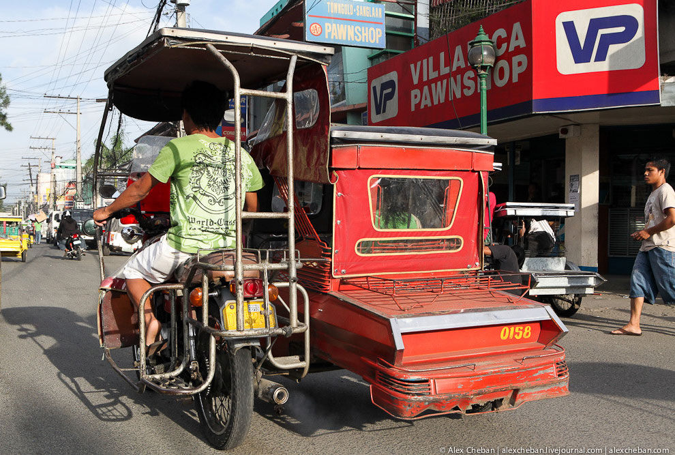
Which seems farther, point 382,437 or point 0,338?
point 0,338

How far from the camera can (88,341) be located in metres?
7.17

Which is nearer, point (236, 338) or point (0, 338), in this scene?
point (236, 338)

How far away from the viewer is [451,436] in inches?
157

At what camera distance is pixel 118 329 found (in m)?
4.56

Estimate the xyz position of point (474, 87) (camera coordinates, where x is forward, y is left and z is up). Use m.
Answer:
(12.18, -2.72, 2.78)

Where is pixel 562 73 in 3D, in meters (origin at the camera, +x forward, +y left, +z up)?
(10.56, -3.88, 2.66)

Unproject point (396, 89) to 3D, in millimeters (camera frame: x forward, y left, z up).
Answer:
(14742, -1420, 3332)

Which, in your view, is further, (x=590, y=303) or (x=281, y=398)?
(x=590, y=303)

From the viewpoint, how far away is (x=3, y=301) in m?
10.4

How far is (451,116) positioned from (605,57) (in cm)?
344

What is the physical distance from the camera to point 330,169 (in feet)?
14.0

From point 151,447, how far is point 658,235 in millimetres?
5870

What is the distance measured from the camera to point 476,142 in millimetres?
4707

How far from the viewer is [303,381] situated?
5.31m

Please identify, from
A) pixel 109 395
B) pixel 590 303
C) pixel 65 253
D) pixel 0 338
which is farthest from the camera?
pixel 65 253

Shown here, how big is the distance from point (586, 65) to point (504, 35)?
5.64ft

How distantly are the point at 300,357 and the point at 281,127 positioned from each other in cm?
182

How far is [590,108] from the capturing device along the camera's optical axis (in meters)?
10.4

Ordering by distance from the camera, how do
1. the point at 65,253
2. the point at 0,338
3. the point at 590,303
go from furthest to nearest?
the point at 65,253
the point at 590,303
the point at 0,338

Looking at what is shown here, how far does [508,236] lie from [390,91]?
22.9 feet

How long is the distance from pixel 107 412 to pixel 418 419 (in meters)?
2.30

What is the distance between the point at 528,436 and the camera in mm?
3984
